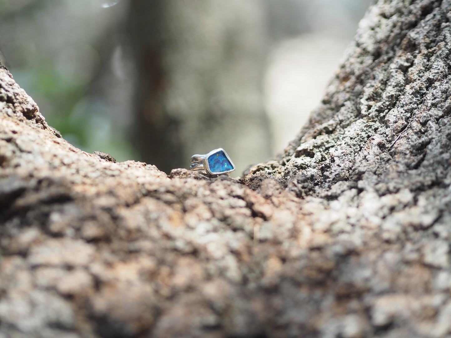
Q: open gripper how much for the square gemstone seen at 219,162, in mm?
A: Roughly 10 millimeters.
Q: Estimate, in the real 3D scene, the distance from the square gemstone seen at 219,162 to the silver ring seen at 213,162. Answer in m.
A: It comes to 0.003 meters.
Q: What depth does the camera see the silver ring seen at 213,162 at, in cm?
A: About 16.5 centimeters from the camera.
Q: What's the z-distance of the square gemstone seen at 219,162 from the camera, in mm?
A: The camera is 167 millimeters from the square gemstone seen at 219,162.
